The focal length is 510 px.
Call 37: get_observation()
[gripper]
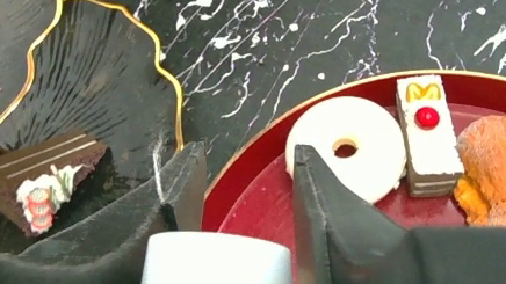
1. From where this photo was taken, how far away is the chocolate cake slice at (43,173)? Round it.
12 inches.
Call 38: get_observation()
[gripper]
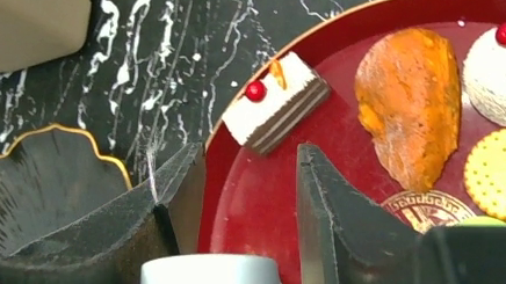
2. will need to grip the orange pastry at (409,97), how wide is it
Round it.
2 inches.
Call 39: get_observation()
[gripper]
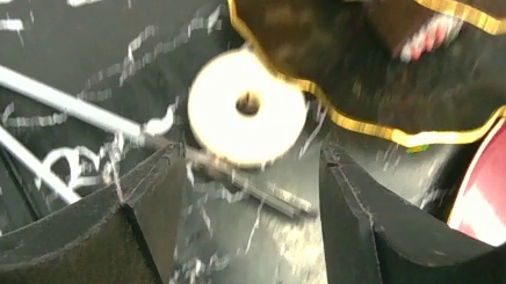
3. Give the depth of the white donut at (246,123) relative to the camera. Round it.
12 inches.
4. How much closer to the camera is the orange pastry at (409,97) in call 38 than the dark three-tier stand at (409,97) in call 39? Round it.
2 inches.
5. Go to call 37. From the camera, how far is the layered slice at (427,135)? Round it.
11 inches.
